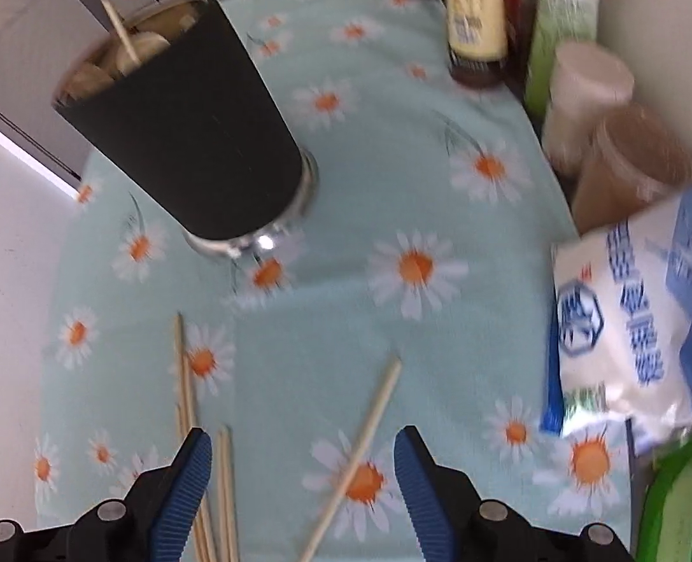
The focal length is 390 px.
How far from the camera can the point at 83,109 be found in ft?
0.480

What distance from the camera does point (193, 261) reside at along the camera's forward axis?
11.30 inches

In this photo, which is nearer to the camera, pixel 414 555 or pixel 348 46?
pixel 414 555

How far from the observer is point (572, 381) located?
18.0 cm

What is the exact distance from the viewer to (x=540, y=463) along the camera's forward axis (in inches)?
7.13

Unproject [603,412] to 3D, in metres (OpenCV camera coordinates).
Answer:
(0.138, 0.062, 0.164)

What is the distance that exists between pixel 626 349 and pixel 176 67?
25.4 centimetres

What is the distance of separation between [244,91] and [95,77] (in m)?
0.102

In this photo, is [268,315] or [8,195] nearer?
[268,315]

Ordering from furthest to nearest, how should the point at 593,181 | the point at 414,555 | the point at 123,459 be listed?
the point at 123,459 → the point at 593,181 → the point at 414,555

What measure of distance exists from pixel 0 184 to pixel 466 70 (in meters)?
1.688

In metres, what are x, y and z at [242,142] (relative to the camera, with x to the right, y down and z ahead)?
(-0.057, -0.081, 0.210)

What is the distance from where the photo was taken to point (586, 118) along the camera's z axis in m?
0.187

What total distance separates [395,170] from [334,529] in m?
0.243

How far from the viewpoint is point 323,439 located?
213 mm

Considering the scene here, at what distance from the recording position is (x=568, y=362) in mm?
185

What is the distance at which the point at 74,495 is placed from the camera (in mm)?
226

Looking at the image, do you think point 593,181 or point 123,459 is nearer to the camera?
point 593,181

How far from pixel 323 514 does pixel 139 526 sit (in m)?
0.159

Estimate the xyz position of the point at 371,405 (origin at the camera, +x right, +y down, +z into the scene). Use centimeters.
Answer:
(1.5, 7.1, 21.6)

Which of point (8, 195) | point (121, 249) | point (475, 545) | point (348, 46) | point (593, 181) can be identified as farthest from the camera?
point (8, 195)

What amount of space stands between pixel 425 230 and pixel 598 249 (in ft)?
0.375

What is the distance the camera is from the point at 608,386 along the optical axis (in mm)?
163
